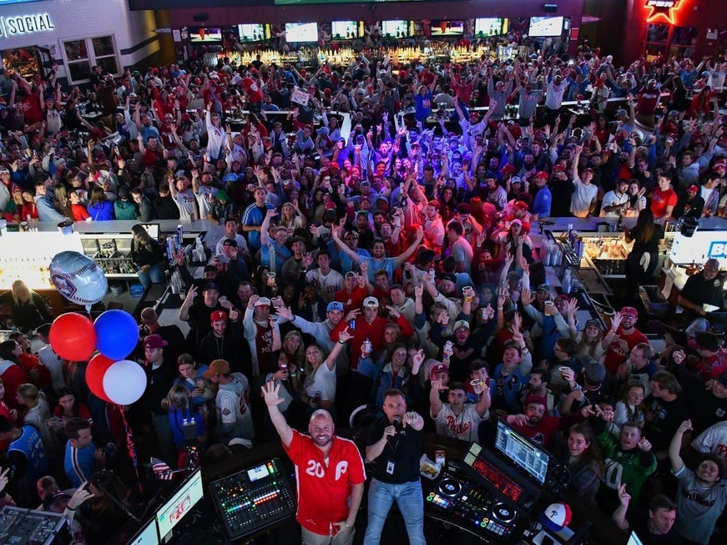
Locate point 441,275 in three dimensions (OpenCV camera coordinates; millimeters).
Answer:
(739, 24, 5717)

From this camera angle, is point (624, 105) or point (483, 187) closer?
point (483, 187)

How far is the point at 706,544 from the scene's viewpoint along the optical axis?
3869 millimetres

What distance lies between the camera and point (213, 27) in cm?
1879

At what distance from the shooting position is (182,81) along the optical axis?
12699 millimetres

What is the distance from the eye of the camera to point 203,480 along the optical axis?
11.9 ft

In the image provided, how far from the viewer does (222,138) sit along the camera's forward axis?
8971mm

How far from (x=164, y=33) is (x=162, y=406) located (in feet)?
62.0

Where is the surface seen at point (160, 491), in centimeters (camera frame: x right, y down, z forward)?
(-120, 130, 350)

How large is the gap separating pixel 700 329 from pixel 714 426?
136 centimetres

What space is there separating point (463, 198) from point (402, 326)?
9.86 feet

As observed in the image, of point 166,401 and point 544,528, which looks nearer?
point 544,528

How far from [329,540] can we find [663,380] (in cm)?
247

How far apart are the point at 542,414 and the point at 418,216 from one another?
129 inches

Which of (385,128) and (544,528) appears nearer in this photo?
(544,528)

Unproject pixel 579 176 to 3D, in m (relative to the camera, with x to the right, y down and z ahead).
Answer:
(2.70, -1.20, 7.54)

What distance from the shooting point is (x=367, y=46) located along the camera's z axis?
59.2 ft

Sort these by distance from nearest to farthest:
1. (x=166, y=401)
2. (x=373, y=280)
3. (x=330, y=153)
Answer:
1. (x=166, y=401)
2. (x=373, y=280)
3. (x=330, y=153)

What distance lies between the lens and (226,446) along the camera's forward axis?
12.9ft

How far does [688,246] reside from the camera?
637 centimetres

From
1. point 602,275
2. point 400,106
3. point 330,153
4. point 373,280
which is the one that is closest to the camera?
point 373,280

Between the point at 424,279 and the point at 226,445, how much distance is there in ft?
7.05

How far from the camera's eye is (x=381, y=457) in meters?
3.58
